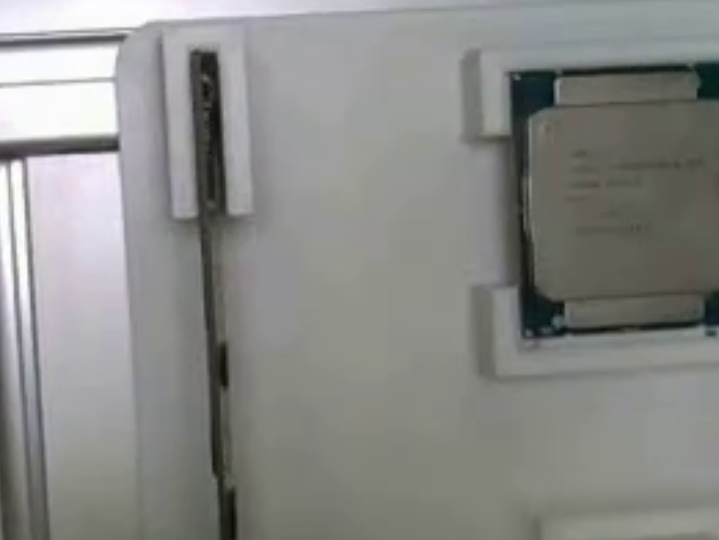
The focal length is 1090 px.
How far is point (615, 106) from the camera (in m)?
0.208
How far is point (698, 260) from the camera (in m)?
0.209
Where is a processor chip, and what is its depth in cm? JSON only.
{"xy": [626, 150], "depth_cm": 20.8}
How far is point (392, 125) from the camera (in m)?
0.218
